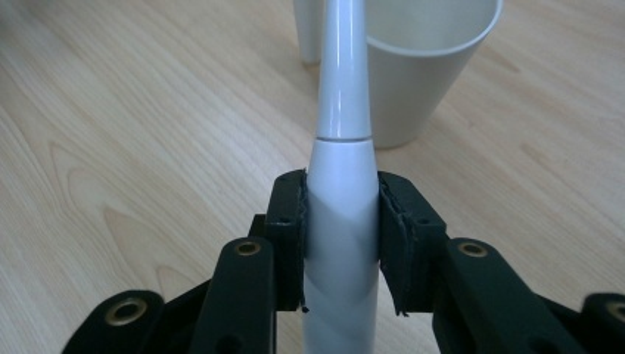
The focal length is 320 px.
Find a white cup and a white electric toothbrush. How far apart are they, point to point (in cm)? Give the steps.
White cup: at (426, 33), depth: about 17.7 cm
White electric toothbrush: at (341, 238), depth: about 8.7 cm
Gap in the image plane: about 11.2 cm
Depth gap = 17.7 - 8.7 = 9.0 cm
Total distance = sqrt(gap in the image plane^2 + depth gap^2) = sqrt(11.2^2 + 9.0^2) = 14.4 cm
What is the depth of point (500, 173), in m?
0.212
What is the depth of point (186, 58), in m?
0.253
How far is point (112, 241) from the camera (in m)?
0.201
